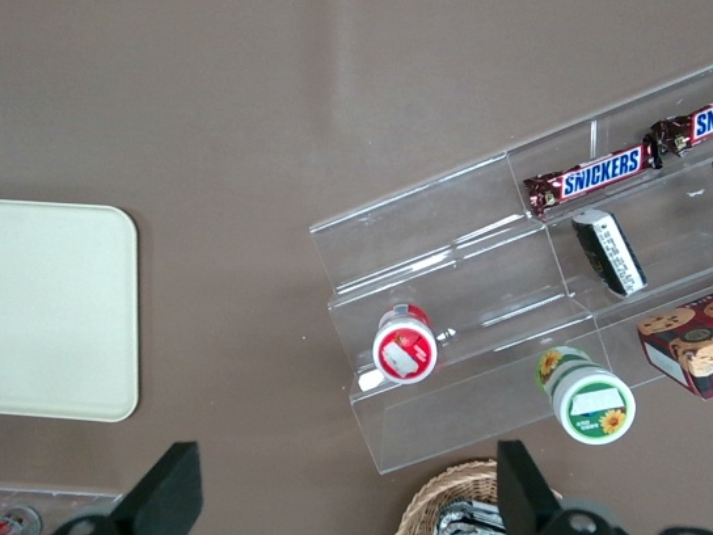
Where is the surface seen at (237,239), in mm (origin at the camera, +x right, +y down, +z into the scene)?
(-134, -32, 596)

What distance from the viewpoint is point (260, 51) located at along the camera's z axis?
22.23 inches

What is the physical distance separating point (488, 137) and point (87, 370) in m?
0.536

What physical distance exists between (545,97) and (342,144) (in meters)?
0.222

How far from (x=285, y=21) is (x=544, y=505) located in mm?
559

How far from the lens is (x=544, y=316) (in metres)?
0.564

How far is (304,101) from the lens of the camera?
0.567 m

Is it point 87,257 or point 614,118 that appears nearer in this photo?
point 614,118

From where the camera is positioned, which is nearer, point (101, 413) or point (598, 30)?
point (598, 30)

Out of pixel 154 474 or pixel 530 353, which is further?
pixel 530 353

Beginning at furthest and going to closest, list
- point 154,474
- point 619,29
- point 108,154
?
point 108,154 → point 619,29 → point 154,474

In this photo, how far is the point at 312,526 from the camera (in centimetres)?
63.8

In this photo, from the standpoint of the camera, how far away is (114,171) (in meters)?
0.602

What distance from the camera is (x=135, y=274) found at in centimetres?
61.6

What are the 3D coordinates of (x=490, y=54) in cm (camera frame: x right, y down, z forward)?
(14.1, -22.4, 54.0)

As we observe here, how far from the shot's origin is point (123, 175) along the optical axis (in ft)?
1.975

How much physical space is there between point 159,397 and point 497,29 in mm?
562

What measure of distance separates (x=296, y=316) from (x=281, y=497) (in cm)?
22.5

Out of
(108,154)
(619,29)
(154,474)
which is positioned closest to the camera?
(154,474)

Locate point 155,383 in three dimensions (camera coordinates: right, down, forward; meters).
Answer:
(-0.237, 0.137, 0.632)

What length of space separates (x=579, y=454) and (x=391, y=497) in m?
0.228

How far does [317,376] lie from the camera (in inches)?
24.06

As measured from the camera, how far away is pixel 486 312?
0.577 meters
